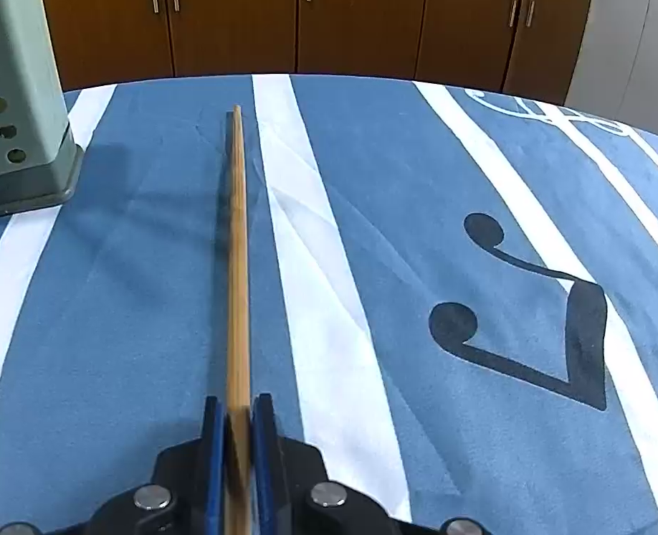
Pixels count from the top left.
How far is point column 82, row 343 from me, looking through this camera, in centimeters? Roughly 13.5 centimeters.
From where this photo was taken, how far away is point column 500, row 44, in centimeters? Roughly 137.4 centimeters.
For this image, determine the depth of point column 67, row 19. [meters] Roughly 0.955 meters.
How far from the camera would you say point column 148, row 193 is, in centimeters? Roughly 19.9 centimeters.
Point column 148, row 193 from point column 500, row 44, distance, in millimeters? Roughly 1588 millimeters.
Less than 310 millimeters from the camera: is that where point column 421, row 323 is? Yes.
